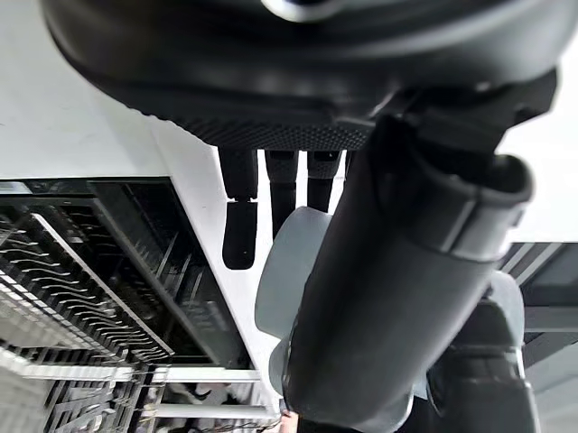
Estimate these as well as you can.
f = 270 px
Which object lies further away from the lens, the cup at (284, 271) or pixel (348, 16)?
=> The cup at (284, 271), by depth.
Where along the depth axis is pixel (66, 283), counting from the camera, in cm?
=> 40.2 centimeters.
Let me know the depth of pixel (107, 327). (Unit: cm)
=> 50.9 centimeters, roughly.
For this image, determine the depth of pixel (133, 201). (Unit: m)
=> It's 0.282 meters away.
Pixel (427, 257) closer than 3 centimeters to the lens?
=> No
